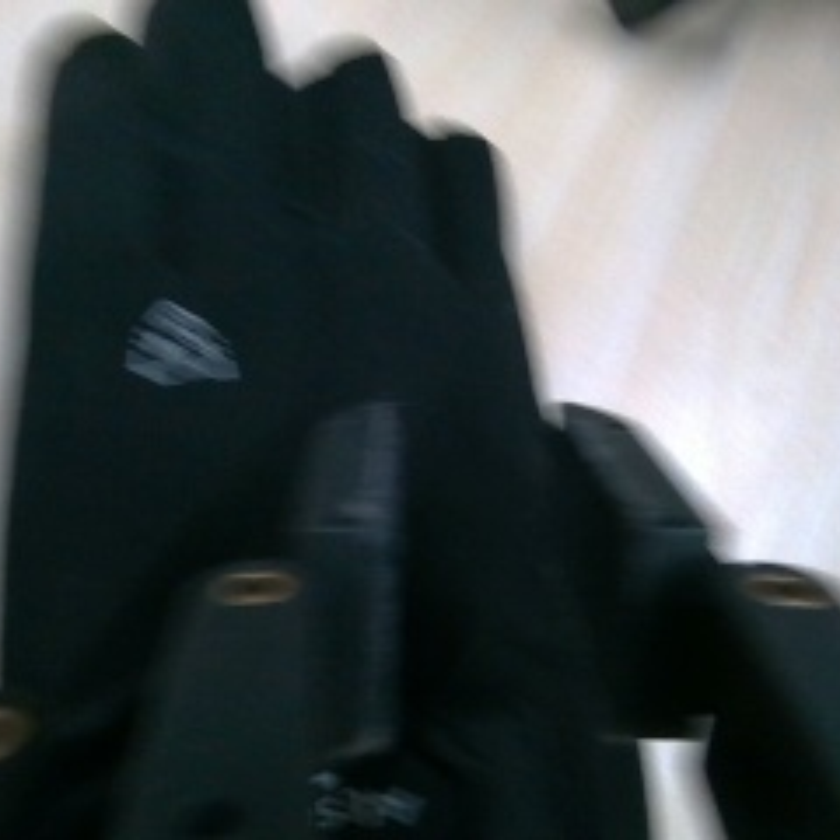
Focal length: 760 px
The camera is separated from the small white logo at (180,355) by 157 mm.
Lengthwise, the small white logo at (180,355) comes in at around 24 mm.
